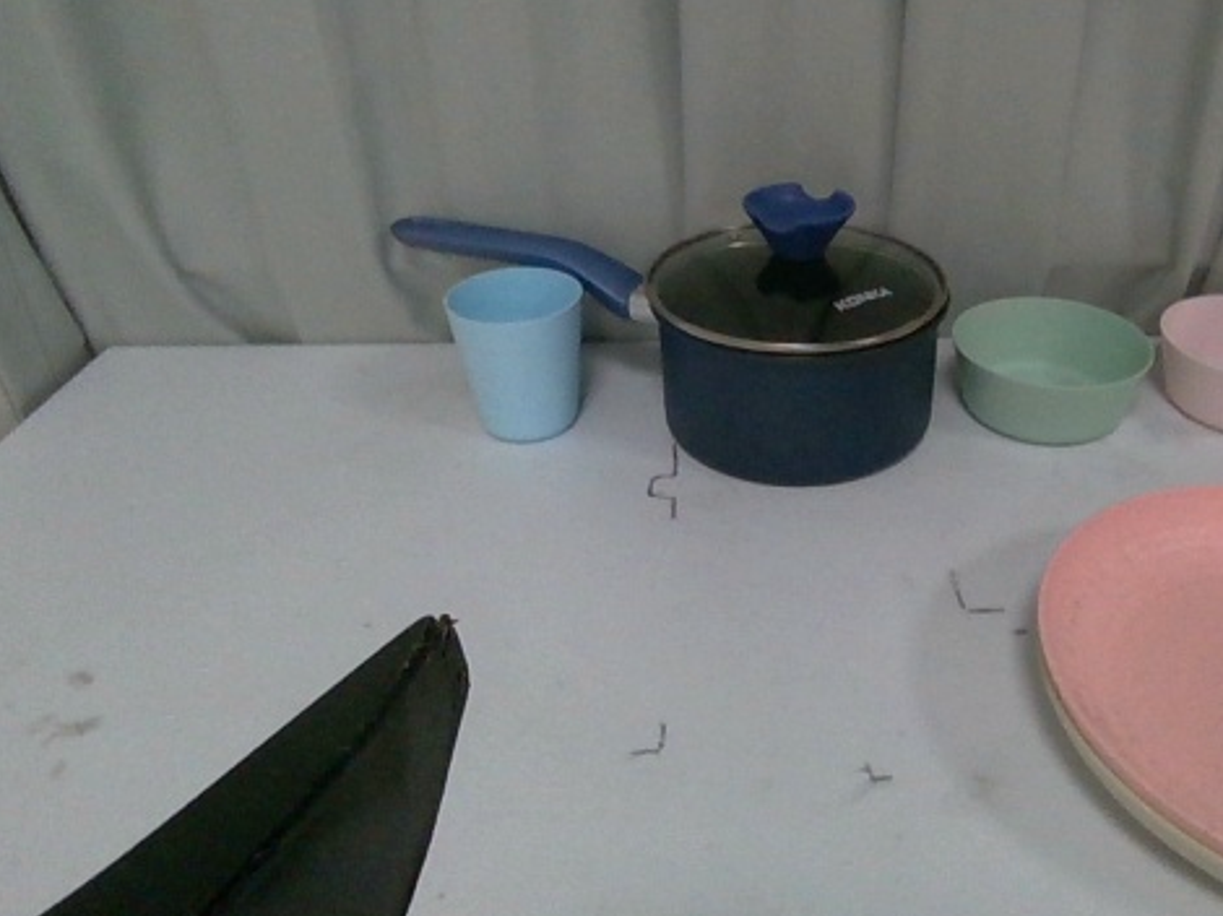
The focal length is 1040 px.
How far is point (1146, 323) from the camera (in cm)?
70.8
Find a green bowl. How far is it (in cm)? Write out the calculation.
Position in the image: (1026, 386)
Edges: (958, 370), (1146, 370)
Size in the image = 1146 − 958 = 188 px
Actual size ≈ 11.2 cm
Distance from the camera = focal length × actual size / size in the image = 1040 × 11.2 / 188 = 62.0 cm
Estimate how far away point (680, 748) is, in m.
0.41
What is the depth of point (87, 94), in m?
0.58
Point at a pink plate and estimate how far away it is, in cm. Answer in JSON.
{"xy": [1182, 607], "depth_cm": 46.6}
